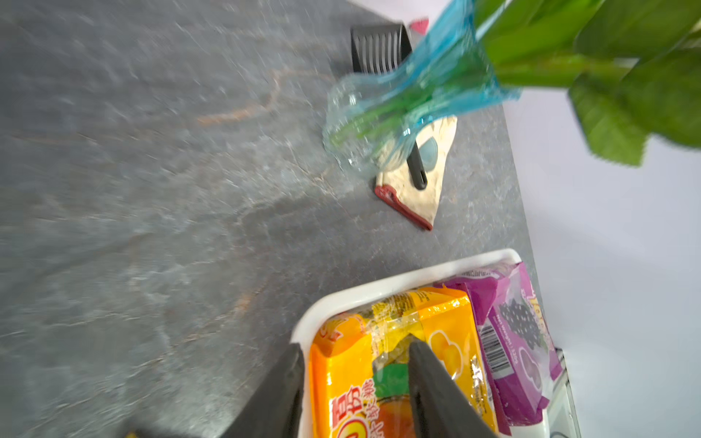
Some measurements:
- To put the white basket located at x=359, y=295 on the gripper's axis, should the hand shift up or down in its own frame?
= down
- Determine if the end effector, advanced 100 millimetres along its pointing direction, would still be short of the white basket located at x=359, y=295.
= nope
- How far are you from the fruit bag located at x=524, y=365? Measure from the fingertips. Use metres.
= 0.228
